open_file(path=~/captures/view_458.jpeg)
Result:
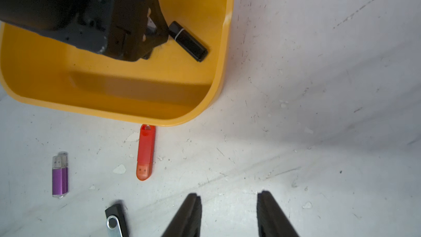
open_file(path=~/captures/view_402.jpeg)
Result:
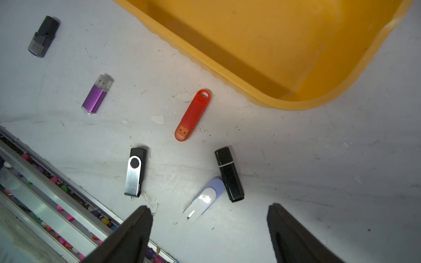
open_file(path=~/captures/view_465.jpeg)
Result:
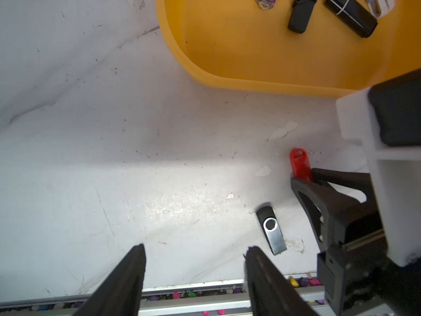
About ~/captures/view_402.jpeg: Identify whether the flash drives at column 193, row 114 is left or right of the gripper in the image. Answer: Should be left.
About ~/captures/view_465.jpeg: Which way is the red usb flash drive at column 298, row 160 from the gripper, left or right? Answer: Right, no doubt.
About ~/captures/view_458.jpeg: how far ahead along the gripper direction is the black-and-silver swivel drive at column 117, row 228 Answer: Looks like 60 mm.
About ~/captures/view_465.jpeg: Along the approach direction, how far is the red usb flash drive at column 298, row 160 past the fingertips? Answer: I'd say 107 mm.
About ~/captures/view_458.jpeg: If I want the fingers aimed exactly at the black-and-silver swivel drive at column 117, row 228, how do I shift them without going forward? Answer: 133 mm to the left and 131 mm down, then it's aligned.
